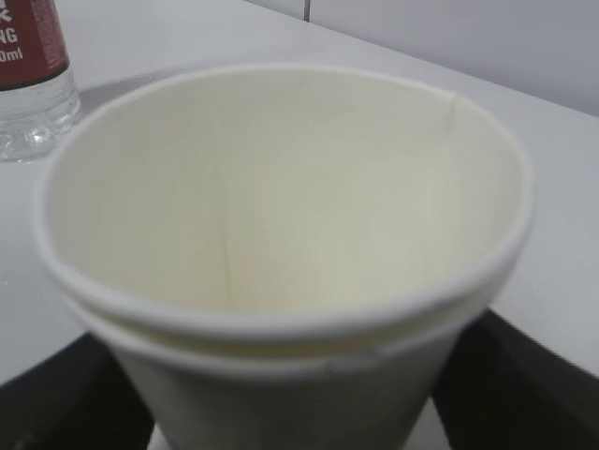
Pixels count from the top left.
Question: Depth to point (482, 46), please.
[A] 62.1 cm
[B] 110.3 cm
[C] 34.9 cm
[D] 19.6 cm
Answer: [C]

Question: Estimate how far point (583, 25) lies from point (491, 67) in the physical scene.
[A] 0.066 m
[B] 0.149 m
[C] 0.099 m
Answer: [A]

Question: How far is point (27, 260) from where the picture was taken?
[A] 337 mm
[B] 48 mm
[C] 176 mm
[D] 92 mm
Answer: [C]

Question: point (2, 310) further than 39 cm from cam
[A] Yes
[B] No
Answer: [B]

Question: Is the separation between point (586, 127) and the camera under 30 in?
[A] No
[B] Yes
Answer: [B]

